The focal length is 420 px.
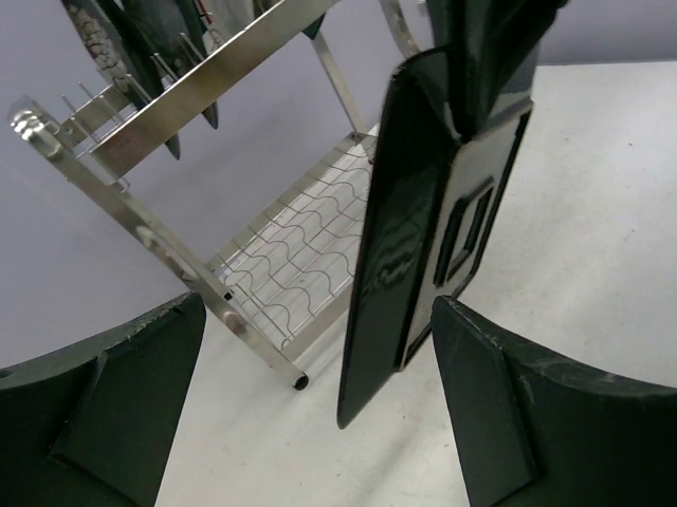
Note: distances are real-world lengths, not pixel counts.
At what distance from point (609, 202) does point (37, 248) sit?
0.795 m

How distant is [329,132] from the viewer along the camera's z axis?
853 millimetres

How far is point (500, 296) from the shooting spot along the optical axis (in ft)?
1.647

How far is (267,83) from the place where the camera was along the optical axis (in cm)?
74.4

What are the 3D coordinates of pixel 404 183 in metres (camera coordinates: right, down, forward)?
(0.029, -0.029, 0.164)

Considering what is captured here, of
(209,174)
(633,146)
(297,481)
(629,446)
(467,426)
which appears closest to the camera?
(629,446)

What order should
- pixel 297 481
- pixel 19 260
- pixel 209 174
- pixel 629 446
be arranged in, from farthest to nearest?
pixel 209 174, pixel 19 260, pixel 297 481, pixel 629 446

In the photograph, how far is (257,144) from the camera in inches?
30.25

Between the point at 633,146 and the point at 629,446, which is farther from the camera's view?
the point at 633,146

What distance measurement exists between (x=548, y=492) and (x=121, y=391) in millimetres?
90

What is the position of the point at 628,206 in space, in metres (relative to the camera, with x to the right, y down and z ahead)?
(0.363, -0.062, 0.500)

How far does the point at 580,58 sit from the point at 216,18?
0.659 m

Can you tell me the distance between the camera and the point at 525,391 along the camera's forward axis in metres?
0.077

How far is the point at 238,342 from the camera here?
657mm

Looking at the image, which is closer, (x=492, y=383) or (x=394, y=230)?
(x=492, y=383)

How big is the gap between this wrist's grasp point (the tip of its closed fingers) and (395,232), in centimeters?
5.0

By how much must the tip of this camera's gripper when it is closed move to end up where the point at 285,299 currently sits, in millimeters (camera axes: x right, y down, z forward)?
(-68, 51, 521)

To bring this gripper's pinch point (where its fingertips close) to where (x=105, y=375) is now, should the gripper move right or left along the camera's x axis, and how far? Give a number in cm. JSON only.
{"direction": "left", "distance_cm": 4.3}

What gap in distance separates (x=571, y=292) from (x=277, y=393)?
0.385 meters

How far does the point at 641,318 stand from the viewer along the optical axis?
1.359 feet

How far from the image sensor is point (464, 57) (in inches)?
6.82

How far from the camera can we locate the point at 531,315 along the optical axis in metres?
0.469

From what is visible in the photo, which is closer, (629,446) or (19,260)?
(629,446)

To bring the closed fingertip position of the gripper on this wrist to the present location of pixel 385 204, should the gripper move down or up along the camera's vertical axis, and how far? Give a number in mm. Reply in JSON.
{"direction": "up", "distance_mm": 38}

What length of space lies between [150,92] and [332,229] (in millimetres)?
413

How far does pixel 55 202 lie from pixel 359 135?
0.510 metres

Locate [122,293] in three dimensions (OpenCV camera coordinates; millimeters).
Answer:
(-357, 61, 708)
